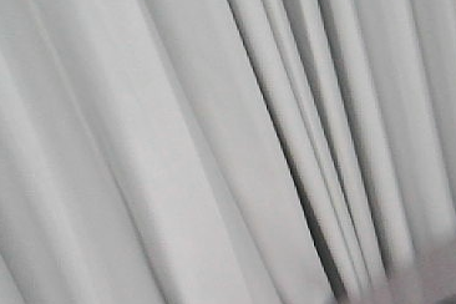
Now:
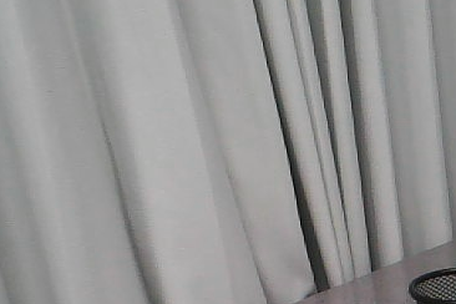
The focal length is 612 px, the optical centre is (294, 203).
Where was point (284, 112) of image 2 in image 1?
[284, 138]
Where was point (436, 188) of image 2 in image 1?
[438, 182]
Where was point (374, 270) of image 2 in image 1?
[389, 277]
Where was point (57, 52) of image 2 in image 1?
[62, 131]
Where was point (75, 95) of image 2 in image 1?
[85, 167]
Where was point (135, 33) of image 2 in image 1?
[133, 96]
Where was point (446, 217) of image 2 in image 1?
[450, 207]
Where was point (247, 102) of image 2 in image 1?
[247, 136]
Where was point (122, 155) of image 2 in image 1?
[137, 212]
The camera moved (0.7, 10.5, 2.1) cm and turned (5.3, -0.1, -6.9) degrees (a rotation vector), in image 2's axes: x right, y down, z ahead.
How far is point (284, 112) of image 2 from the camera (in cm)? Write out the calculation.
Same point in image 1: (284, 138)
Lens distortion: small
Without the rotation = (284, 138) rotated by (-5.3, 0.1, 6.9) degrees = (290, 194)
Disparity in y = 194 - 112 = 82 px
Pixels from centre = 194 - 203 = -9 px
Depth = (focal length × move down - pixels from centre × move ahead) / disparity = (612 × 10.5 - (-9) × 2.1) / 82 = (6426 - (-18.9)) / 82 = 6444.9 / 82 = 78.6 cm
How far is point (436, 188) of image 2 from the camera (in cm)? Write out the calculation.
Same point in image 1: (438, 182)
Lens distortion: small
Without the rotation = (438, 182) rotated by (-5.3, 0.1, 6.9) degrees = (438, 256)
Disparity in y = 256 - 188 = 68 px
Pixels from centre = 256 - 203 = 53 px
Depth = (focal length × move down - pixels from centre × move ahead) / disparity = (612 × 10.5 - 53 × 2.1) / 68 = (6426 - 111.3) / 68 = 6314.7 / 68 = 92.9 cm
